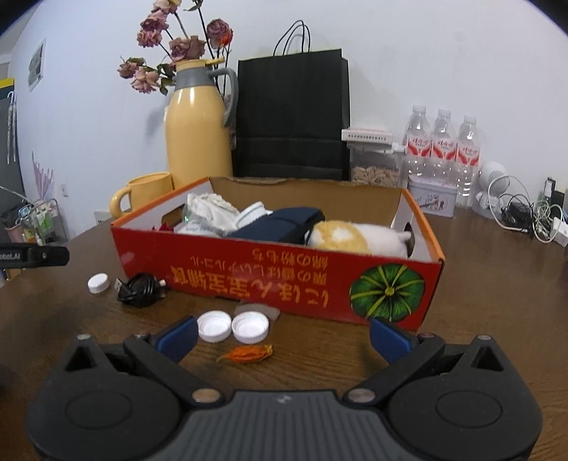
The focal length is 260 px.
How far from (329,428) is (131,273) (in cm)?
30.1

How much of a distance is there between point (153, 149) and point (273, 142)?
540 mm

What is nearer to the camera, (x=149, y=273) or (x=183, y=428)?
(x=183, y=428)

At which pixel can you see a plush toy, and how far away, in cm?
[355, 238], 24.6 cm

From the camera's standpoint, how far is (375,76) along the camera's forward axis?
1.634 ft

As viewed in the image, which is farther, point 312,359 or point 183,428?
point 312,359

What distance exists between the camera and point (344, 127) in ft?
1.612

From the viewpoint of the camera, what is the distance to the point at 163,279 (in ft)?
0.845

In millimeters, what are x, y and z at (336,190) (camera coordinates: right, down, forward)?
(78, -99, 392)

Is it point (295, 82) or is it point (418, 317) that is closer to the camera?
point (418, 317)

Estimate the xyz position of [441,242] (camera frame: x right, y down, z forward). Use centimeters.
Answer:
(24.6, -2.0, 36.2)

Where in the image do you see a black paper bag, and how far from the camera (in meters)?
(293,114), 0.514 meters

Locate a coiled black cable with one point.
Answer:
(142, 289)

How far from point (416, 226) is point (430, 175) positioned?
13.96 inches

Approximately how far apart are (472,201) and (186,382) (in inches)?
27.07

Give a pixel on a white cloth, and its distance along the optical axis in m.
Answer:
(209, 209), 0.300 m

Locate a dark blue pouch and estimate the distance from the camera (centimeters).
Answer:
(277, 227), 25.8 centimeters

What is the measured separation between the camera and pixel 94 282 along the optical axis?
0.856 feet

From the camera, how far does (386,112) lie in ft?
1.750

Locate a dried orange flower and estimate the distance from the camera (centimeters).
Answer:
(249, 353), 18.3 centimeters

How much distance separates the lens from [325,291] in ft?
0.679

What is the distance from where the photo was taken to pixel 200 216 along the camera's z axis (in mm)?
285

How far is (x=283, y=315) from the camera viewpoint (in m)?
0.231
